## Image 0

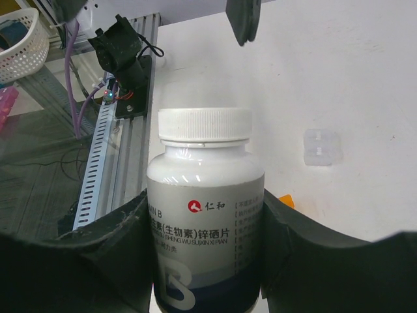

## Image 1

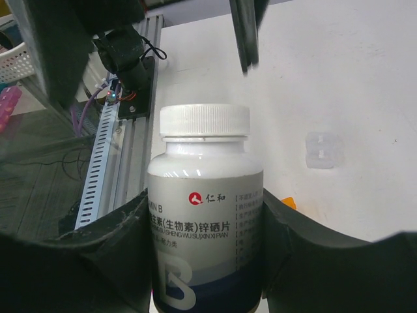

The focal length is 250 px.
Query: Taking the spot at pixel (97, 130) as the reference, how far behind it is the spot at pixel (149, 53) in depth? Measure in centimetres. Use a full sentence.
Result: From the viewpoint, the spot at pixel (149, 53) is farther than the spot at pixel (97, 130) by approximately 10.4 cm.
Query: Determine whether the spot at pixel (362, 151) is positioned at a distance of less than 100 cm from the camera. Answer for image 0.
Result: yes
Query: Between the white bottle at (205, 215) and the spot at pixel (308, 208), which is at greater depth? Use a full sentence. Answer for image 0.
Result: Seen from the camera, of the white bottle at (205, 215) and the spot at pixel (308, 208) the further one is the spot at pixel (308, 208).
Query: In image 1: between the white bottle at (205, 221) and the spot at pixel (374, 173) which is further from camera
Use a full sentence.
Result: As for the white bottle at (205, 221) and the spot at pixel (374, 173), the farther away is the spot at pixel (374, 173).
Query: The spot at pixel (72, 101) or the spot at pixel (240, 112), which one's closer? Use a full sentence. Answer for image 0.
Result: Of the spot at pixel (240, 112) and the spot at pixel (72, 101), the camera is closer to the spot at pixel (240, 112).
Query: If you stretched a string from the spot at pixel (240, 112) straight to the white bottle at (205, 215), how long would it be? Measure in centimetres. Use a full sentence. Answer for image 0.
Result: The spot at pixel (240, 112) and the white bottle at (205, 215) sit about 4.1 cm from each other.
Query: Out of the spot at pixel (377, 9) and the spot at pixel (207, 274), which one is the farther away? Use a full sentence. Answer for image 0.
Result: Of the spot at pixel (377, 9) and the spot at pixel (207, 274), the more remote from the camera is the spot at pixel (377, 9).
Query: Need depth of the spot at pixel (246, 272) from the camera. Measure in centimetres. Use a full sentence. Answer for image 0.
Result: The spot at pixel (246, 272) is at a depth of 10.1 cm.
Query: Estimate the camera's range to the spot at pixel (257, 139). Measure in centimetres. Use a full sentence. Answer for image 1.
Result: From the lens, the spot at pixel (257, 139) is about 44.8 cm away.
